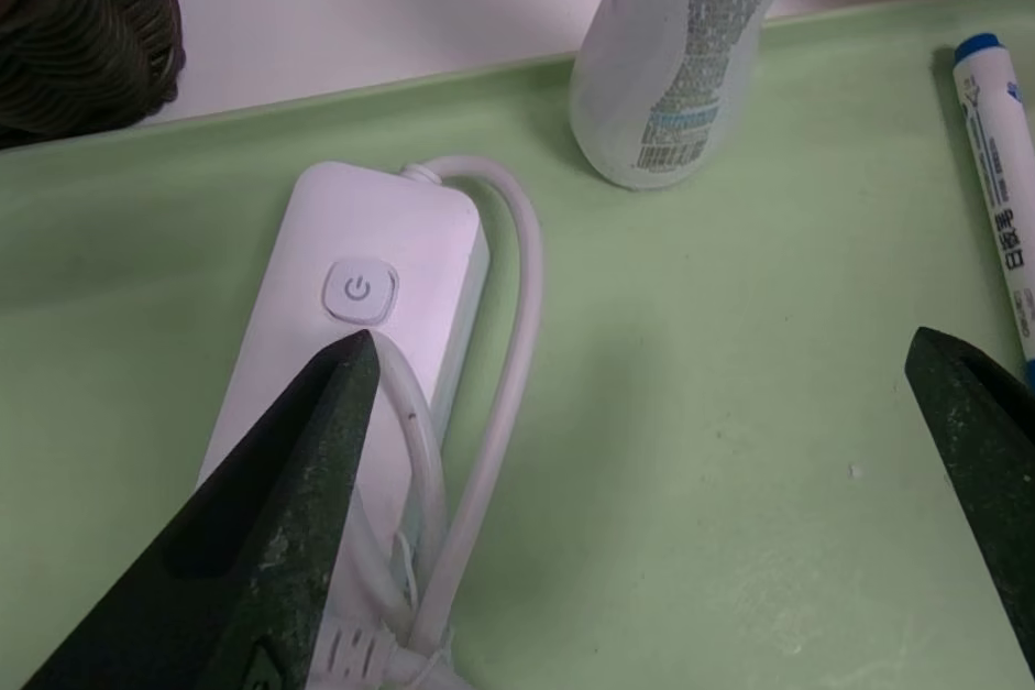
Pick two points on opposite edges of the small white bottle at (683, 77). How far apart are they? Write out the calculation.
Physical span: about 4.3 cm
Edges: (582, 45), (743, 97)
Span in the image = sqrt((743 - 582)^2 + (97 - 45)^2) = 169 px
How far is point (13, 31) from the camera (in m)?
0.14
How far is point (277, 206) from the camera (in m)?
0.21
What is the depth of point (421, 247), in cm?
17.9
